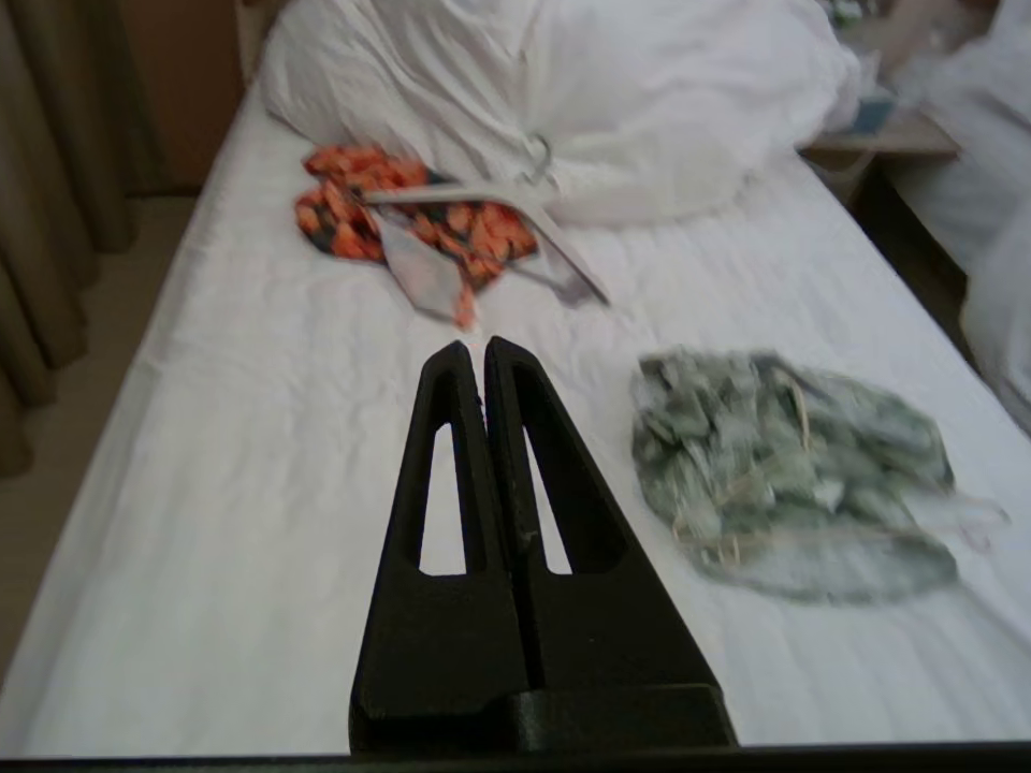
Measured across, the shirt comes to 367 mm.
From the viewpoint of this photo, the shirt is 759 mm away.
